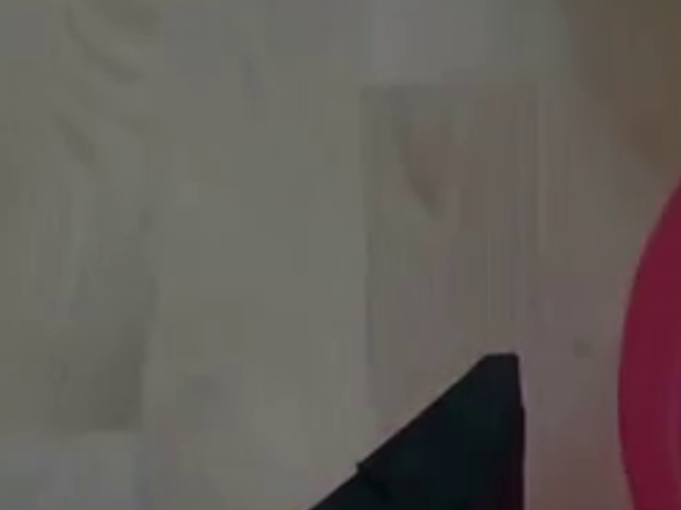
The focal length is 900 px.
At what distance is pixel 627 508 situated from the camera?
0.156 meters

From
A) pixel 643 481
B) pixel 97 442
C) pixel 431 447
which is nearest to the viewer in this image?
pixel 431 447

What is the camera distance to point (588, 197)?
0.173 metres

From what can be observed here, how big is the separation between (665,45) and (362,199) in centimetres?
7.1

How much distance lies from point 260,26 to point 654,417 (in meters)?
0.116

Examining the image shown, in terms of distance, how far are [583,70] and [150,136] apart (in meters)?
0.091

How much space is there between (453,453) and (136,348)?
116 millimetres

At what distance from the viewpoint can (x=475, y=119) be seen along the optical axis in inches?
7.17

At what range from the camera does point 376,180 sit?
183 millimetres

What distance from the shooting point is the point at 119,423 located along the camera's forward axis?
18.0cm

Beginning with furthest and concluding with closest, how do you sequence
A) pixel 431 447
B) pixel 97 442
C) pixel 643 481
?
pixel 97 442, pixel 643 481, pixel 431 447

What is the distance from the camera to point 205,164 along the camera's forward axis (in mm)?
192

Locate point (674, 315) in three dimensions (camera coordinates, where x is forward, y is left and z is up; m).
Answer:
(0.160, -0.063, -0.012)

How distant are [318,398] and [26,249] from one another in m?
0.067

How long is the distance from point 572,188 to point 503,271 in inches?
0.87

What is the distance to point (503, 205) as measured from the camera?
176 mm

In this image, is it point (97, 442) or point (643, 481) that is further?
point (97, 442)

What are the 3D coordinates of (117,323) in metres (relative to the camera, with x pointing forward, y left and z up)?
(0.186, 0.042, -0.013)

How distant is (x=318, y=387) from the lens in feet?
0.570

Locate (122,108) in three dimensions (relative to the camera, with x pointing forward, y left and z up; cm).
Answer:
(19.9, 4.4, 3.1)

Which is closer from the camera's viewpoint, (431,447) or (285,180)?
(431,447)

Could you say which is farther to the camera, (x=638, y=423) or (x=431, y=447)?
(x=638, y=423)

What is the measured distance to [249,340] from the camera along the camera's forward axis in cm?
17.9
